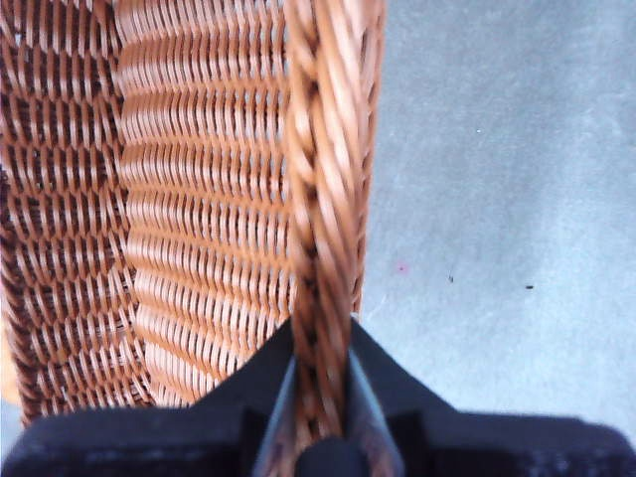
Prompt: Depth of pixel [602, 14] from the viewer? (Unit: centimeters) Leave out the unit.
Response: 32.4

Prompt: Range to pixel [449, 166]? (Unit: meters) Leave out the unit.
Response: 0.345

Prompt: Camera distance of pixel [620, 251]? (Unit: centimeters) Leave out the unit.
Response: 31.6

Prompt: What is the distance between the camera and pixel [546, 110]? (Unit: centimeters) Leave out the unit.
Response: 33.1

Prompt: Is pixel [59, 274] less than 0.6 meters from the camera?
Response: yes

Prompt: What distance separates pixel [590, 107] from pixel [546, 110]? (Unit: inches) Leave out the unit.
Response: 1.2

